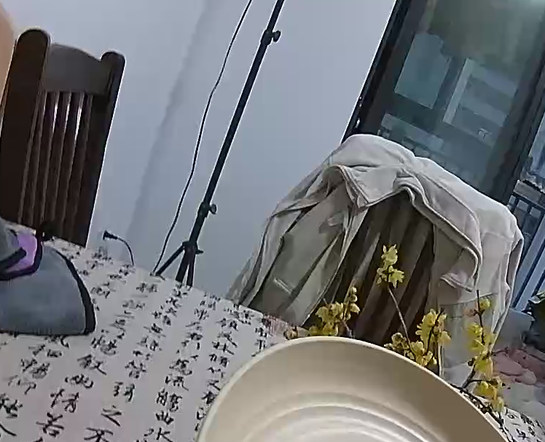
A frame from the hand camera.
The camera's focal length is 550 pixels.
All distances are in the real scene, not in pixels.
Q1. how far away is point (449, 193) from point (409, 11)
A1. 101 centimeters

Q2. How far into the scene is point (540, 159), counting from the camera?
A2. 260 centimeters

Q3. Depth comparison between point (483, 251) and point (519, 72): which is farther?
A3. point (519, 72)

